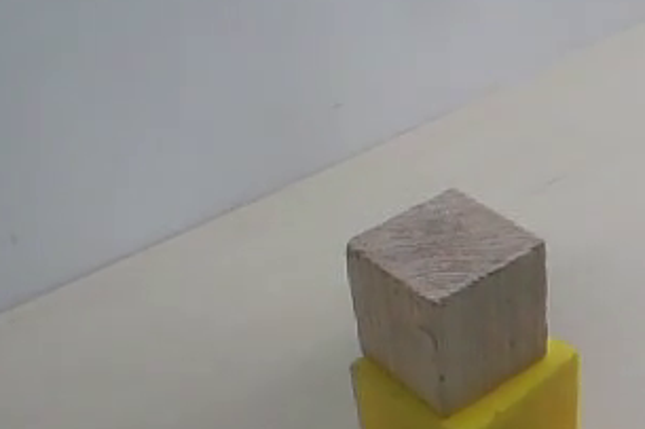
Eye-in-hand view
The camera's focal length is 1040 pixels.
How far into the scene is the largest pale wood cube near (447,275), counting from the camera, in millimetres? 332 mm
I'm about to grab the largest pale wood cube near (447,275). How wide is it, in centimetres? 7.6 cm
